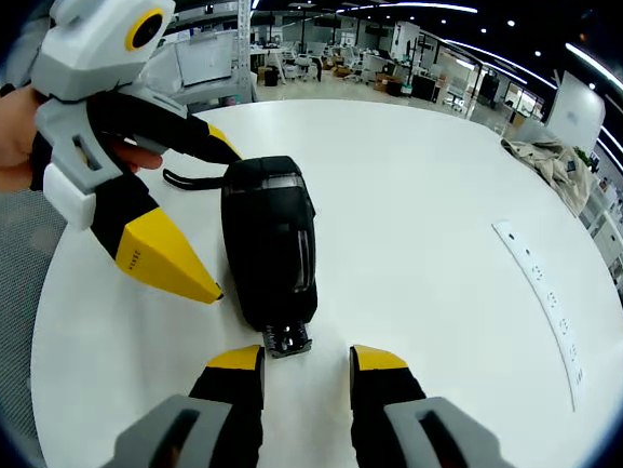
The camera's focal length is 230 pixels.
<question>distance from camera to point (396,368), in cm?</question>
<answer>8.2cm.</answer>
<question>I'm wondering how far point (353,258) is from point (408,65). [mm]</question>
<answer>5308mm.</answer>
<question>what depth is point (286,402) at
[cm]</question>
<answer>11.0cm.</answer>
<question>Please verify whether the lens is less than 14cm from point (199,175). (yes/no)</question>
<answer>No.</answer>
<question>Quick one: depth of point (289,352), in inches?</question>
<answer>4.9in.</answer>
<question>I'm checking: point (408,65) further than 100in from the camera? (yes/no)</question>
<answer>Yes.</answer>
